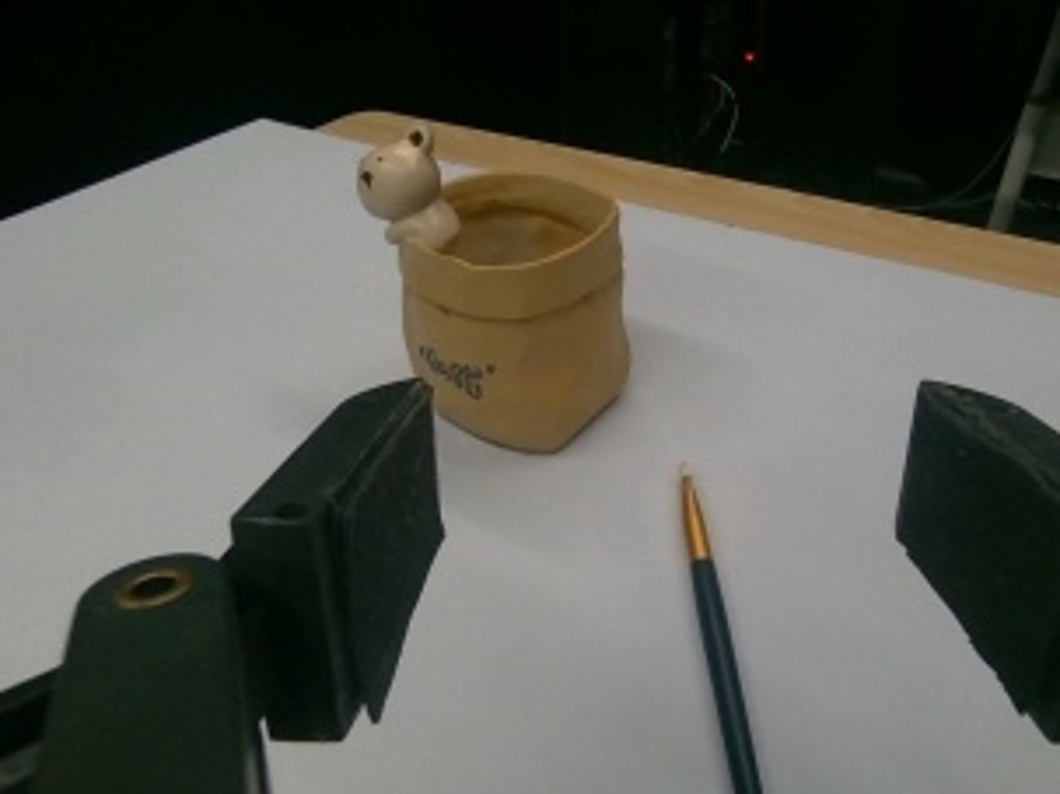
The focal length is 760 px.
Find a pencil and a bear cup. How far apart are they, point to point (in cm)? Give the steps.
Pencil: at (701, 564), depth ~ 22.6 cm
Bear cup: at (512, 295), depth ~ 23.2 cm
Gap in the image plane ~ 9.9 cm
Depth gap = 23.2 - 22.6 = 0.6 cm
Straight-line distance = sqrt(gap in the image plane**2 + depth gap**2) = sqrt(9.9**2 + 0.6**2) = 9.9 cm
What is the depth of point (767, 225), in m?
0.45
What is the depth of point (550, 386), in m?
0.26
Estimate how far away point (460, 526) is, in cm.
25.3
